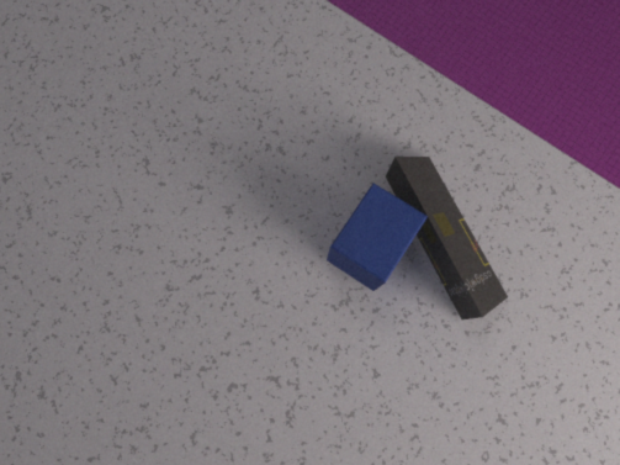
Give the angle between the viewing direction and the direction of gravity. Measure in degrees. 13°.
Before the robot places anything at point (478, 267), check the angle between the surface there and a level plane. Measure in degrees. 46°.
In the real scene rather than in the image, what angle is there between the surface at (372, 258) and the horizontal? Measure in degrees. 0°.
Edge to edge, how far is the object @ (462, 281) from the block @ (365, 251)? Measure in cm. 0.5 cm.
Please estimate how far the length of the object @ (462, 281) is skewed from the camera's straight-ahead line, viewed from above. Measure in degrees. 28°.
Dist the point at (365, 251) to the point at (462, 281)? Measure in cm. 7.4 cm.
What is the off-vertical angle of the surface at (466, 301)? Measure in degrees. 1°.
